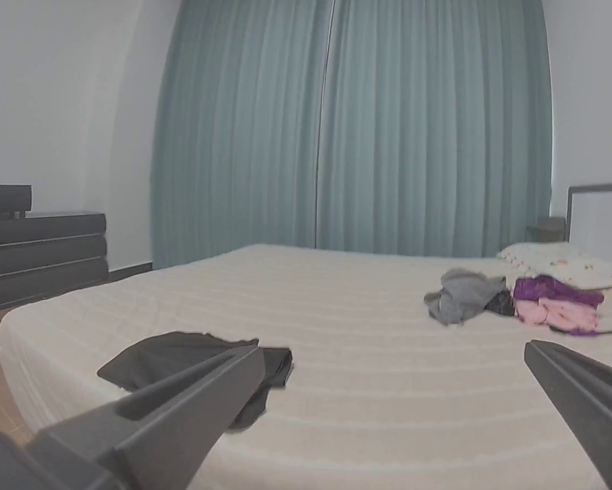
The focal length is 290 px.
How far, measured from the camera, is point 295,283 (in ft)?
3.60

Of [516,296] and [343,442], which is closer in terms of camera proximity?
[343,442]

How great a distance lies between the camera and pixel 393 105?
1.78 metres

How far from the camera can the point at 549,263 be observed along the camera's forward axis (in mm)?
881

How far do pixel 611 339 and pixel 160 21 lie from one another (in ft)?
11.79

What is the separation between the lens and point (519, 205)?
1.59m

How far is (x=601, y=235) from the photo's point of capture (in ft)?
2.98

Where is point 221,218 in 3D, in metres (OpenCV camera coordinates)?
(-0.686, -0.201, 2.360)

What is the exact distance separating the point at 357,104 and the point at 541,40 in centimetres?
151.1

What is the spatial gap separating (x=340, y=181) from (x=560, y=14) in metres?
2.00

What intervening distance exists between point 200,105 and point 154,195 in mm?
902

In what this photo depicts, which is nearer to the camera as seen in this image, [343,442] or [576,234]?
[343,442]

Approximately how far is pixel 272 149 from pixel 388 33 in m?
1.24

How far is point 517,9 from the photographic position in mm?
1309

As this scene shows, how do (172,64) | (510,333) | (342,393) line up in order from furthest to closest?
(172,64), (510,333), (342,393)

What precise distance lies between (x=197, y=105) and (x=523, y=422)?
9.134 feet

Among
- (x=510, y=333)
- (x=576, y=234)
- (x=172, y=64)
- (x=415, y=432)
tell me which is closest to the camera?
(x=415, y=432)

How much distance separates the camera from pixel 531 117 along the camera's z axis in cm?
144.2

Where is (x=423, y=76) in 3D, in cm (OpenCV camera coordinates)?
(76.9, -116.8, 166.7)

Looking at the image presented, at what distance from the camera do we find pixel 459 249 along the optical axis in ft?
5.81

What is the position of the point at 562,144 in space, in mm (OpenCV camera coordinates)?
(1625, -628, 1290)

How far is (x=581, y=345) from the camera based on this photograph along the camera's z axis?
0.45 meters
